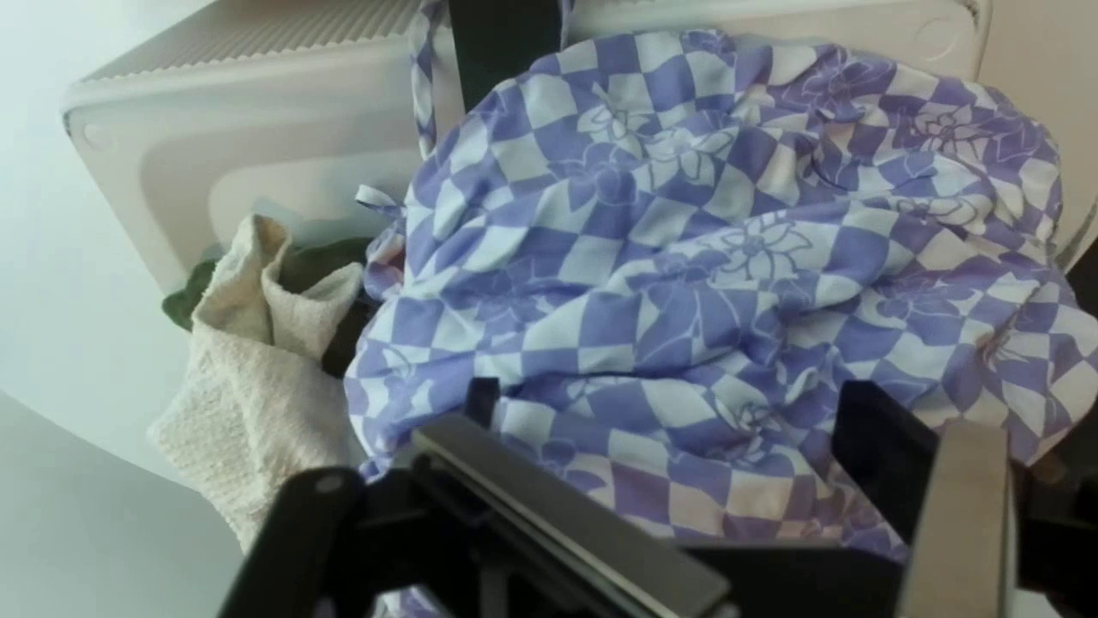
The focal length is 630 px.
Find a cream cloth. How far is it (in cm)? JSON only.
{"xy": [249, 395], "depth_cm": 24.5}
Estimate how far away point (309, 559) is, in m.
0.08
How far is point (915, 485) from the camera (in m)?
0.13
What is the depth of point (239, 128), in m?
0.26
